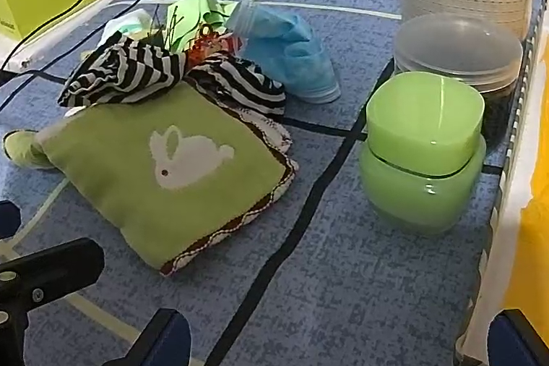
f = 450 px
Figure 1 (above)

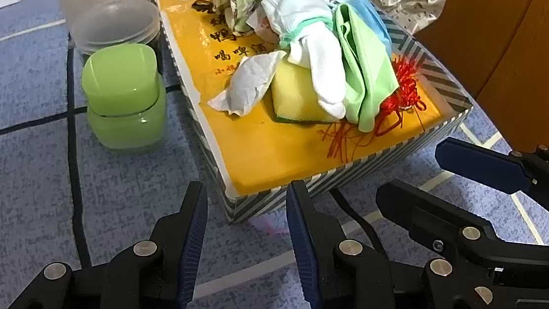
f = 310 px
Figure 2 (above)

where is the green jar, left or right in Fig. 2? Left
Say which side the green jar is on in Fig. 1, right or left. Right
